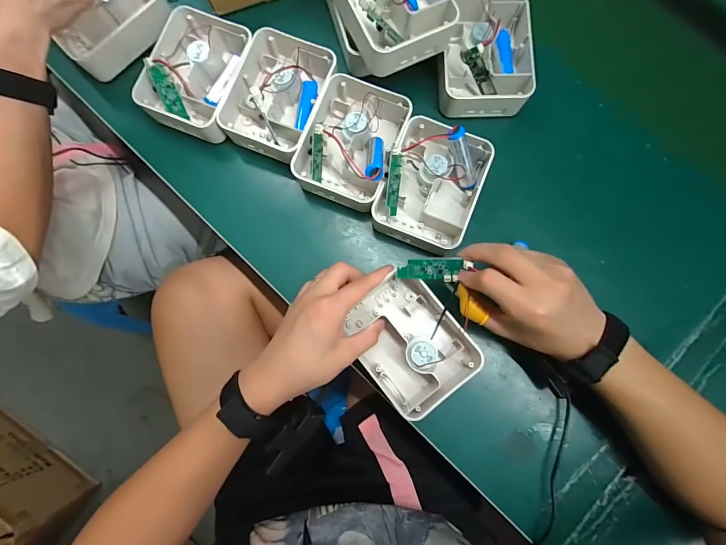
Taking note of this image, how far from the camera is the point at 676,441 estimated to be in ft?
0.976

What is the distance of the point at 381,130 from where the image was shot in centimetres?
41.0

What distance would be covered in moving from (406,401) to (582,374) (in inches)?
6.37

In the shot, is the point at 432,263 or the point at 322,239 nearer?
the point at 432,263

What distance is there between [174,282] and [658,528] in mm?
607

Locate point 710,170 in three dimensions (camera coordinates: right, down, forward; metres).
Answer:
(0.471, -0.139, 0.477)

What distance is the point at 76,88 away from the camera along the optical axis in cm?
42.4

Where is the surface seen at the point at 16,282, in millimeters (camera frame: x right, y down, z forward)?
(-332, 9, 337)

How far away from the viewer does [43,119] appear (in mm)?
338

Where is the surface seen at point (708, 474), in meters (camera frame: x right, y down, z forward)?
(0.291, 0.170, 0.295)

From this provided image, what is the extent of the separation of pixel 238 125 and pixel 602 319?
427mm

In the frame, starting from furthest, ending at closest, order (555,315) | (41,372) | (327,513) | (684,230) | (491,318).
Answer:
1. (41,372)
2. (684,230)
3. (327,513)
4. (491,318)
5. (555,315)

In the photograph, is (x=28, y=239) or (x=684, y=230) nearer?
(x=28, y=239)

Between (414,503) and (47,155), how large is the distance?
0.565 m

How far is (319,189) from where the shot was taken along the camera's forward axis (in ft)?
1.269

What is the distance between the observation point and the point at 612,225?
644mm

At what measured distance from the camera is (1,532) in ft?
2.352

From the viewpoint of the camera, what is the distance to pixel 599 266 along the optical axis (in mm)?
697

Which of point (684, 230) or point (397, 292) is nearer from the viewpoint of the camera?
point (397, 292)

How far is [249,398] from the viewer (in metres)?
0.299

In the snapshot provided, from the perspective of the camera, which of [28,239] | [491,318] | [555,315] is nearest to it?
[555,315]

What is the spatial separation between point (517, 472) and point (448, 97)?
414 mm

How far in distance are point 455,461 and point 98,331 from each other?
1096mm
